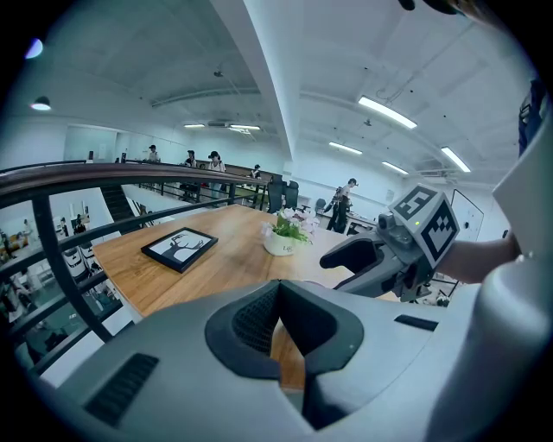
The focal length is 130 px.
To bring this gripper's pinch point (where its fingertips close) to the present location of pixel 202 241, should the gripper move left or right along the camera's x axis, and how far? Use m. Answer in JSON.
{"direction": "left", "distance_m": 0.264}

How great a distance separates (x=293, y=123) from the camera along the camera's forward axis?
2974 mm

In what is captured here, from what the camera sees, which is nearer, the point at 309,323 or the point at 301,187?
the point at 309,323

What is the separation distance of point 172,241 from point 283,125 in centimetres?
270.7

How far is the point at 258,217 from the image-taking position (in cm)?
88.7

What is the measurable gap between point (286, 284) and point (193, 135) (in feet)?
26.237

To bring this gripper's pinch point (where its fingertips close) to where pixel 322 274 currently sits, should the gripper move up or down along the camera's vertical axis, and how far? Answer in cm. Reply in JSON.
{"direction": "down", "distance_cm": 14.3}

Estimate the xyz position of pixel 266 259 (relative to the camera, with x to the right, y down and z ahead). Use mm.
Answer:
(-35, 142, 439)

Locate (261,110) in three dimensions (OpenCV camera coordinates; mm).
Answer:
(-507, -3550, 3563)

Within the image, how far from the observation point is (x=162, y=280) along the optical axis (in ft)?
0.727

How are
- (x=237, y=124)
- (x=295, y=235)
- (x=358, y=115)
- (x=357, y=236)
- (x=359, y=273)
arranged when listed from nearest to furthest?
(x=359, y=273)
(x=357, y=236)
(x=295, y=235)
(x=358, y=115)
(x=237, y=124)

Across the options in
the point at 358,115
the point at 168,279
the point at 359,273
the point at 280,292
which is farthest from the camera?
the point at 358,115

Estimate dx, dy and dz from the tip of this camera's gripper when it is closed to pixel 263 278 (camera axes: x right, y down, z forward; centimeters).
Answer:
(-4.4, 11.4, 23.3)

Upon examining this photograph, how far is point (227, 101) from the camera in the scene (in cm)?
316.1

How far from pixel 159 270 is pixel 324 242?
0.768m

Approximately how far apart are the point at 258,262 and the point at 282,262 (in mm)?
88

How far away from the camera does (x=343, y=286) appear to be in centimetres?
13.6

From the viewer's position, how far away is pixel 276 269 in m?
0.394

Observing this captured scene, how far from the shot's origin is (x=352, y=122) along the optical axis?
3.012m

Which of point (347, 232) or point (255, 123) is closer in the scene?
point (347, 232)

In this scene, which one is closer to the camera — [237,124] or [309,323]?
[309,323]

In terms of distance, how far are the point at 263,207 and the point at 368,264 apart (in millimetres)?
2561

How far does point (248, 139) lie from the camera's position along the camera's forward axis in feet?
17.207

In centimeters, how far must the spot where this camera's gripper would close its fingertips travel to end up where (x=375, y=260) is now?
16.3

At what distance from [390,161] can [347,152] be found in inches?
74.06

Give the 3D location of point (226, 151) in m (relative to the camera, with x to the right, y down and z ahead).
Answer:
(-2.306, -3.104, 5.428)

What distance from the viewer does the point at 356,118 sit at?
278.8cm
